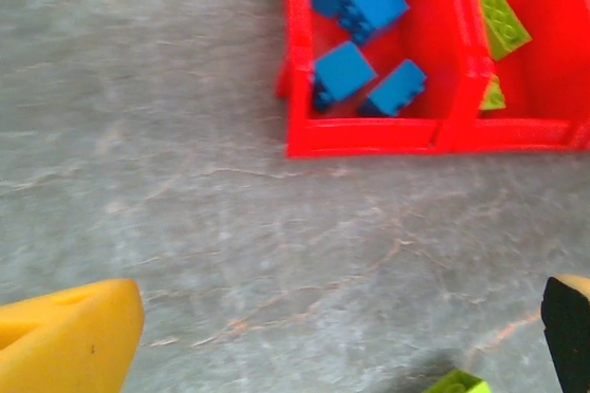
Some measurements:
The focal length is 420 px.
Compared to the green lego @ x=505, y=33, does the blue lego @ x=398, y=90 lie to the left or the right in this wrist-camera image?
Left
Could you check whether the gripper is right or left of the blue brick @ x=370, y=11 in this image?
Left
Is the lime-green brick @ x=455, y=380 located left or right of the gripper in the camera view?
Right
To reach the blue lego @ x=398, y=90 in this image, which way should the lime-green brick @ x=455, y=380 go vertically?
Up
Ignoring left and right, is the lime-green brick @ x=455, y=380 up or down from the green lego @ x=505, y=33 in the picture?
Down
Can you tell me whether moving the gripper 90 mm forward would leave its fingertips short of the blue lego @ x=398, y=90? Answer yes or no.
Yes
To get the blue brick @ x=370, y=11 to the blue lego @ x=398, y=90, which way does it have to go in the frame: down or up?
Down
